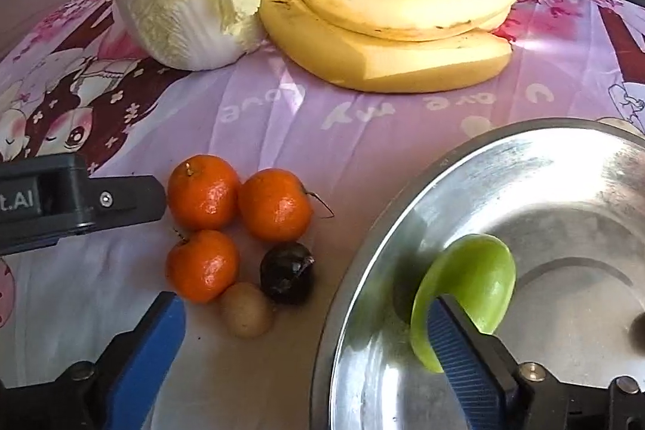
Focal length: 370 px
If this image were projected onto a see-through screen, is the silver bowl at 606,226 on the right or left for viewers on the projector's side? right
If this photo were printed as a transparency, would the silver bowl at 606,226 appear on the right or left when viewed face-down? left
